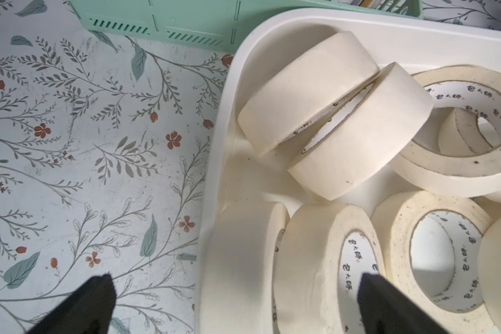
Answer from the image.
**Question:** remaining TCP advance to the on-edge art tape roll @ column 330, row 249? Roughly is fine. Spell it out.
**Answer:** Fifty-seven millimetres.

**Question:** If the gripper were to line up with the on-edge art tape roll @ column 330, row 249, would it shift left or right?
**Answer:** Right.

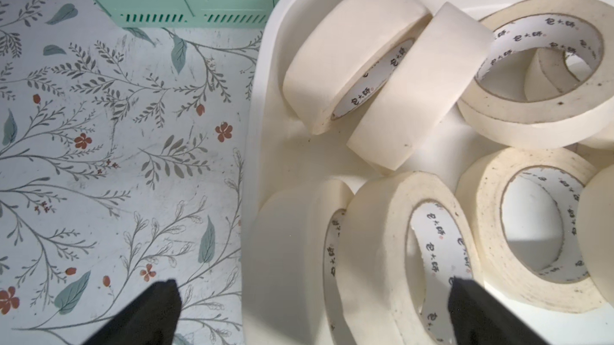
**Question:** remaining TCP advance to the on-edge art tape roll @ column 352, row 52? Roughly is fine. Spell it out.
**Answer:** One hundred four millimetres.

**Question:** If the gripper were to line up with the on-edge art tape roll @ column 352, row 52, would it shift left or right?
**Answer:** Right.

